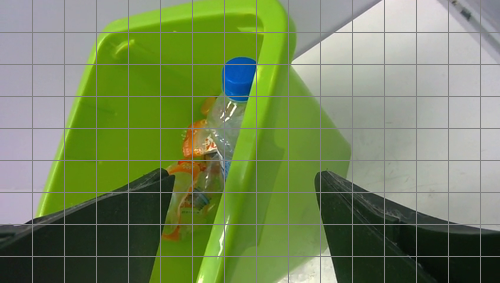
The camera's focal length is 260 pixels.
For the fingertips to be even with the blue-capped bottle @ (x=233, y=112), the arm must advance 0.075 meters.
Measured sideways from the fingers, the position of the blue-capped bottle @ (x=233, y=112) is 0.009 meters left.
